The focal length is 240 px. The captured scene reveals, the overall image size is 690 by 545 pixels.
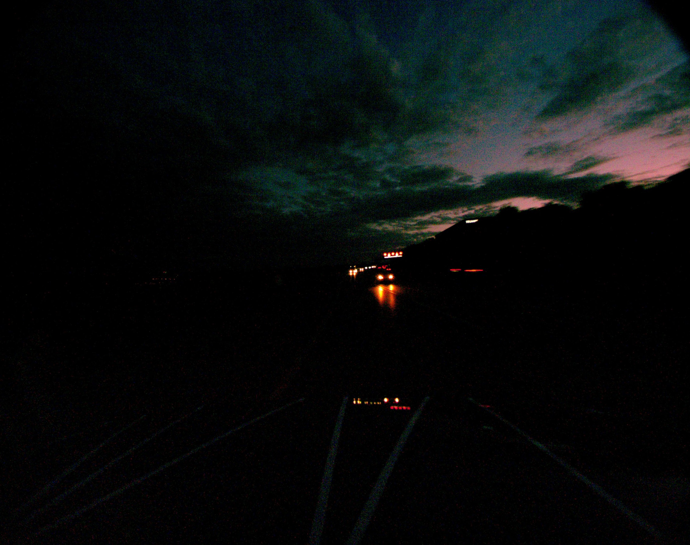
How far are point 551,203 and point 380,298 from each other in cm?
5244

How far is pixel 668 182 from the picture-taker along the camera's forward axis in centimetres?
2765

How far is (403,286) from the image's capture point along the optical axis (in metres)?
23.2

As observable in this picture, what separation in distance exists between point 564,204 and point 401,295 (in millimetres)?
49966

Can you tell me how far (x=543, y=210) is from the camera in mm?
47894

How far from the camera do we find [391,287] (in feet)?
75.1

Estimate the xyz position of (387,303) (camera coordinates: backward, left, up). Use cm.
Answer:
(-1211, -204, -143)

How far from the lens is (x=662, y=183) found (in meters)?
31.7

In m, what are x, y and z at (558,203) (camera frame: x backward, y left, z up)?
(-46.82, -41.04, 13.73)

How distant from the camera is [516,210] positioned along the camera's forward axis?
56.4 meters

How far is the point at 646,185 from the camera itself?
104 ft

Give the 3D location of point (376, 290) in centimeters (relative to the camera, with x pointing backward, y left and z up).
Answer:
(-2013, -252, -128)

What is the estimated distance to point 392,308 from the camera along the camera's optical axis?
1059 centimetres

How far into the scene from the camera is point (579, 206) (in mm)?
39757

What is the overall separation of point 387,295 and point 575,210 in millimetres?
50289
